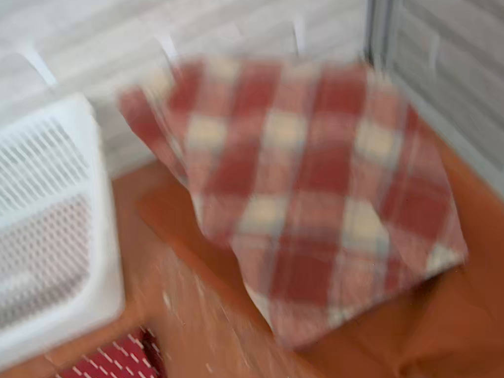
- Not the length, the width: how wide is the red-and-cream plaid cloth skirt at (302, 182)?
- 0.255 m
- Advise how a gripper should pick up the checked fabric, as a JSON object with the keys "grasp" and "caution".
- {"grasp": "pinch a raised fold or a free corner and lift slowly", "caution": "avoid catching the orange material underneath"}
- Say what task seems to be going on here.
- Cloth items seem to be being handled or sorted near a basket, though the exact task isn't clear.
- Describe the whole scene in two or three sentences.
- A red-and-cream plaid cloth lies over a rust-orange surface in a slightly blurry view. A white slotted plastic basket is on the left, with part of a red item with white dashes below it. Behind them is a pale wall with white hook-like pieces, and a grey vertical strip at the upper right.
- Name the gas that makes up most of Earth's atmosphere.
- Nitrogen
